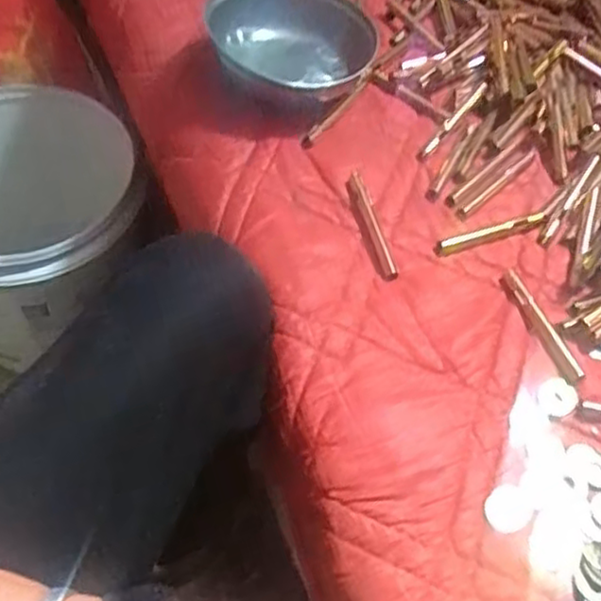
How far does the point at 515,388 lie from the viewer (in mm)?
457

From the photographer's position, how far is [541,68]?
0.599 metres

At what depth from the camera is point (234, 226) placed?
0.500 m

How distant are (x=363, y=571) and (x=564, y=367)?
0.615 ft

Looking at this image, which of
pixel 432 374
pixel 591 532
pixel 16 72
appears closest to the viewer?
pixel 591 532

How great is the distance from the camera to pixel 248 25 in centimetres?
59.7

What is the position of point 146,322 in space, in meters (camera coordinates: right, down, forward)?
(-0.091, 0.013, 0.418)

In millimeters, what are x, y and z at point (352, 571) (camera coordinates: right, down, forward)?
(28, 147, 392)

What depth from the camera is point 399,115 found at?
0.583 metres

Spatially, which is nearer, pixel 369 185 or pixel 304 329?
pixel 304 329

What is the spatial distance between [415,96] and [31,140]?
561 mm

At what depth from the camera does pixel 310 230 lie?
50.7cm

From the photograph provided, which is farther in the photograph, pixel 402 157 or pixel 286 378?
pixel 402 157

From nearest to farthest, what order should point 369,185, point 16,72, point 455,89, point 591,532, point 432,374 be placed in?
point 591,532 → point 432,374 → point 369,185 → point 455,89 → point 16,72

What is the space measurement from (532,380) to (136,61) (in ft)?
1.406

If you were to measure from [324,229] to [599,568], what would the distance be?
0.269 meters

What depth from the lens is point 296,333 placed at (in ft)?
1.494

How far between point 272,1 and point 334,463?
393mm

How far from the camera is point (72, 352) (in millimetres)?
400

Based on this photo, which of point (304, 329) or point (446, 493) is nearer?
point (446, 493)

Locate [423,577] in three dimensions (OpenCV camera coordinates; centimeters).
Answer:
(6.5, 14.7, 38.5)

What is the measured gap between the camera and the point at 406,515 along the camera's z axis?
0.400 m

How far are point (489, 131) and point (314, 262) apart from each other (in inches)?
7.80
